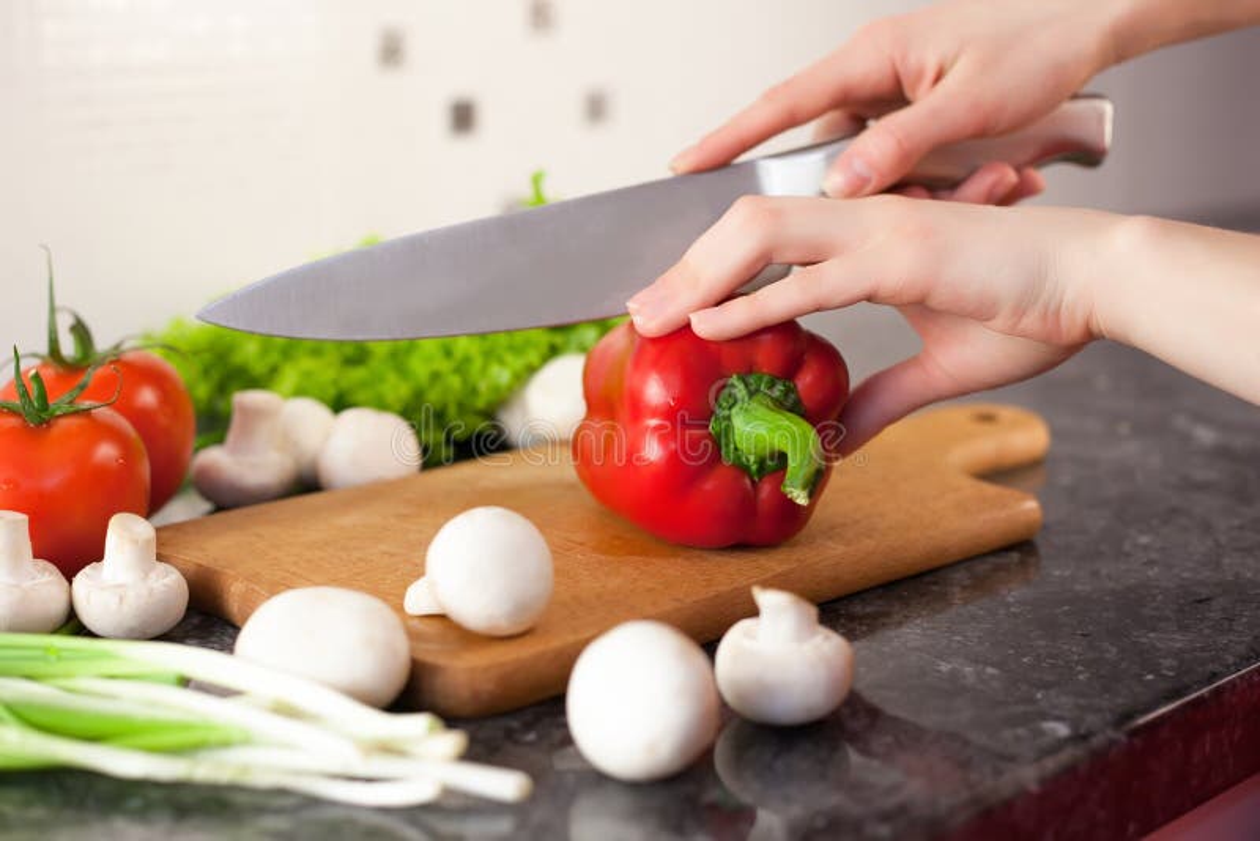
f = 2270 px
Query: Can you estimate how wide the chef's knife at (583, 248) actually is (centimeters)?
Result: 3.9 centimeters
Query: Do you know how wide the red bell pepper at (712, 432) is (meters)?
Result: 0.085 meters
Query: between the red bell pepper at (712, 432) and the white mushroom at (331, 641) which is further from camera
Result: The red bell pepper
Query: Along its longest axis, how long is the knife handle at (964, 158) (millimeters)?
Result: 133 millimeters
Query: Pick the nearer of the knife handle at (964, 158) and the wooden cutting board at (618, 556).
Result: The wooden cutting board
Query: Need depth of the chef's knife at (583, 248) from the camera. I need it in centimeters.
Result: 76.9 centimeters
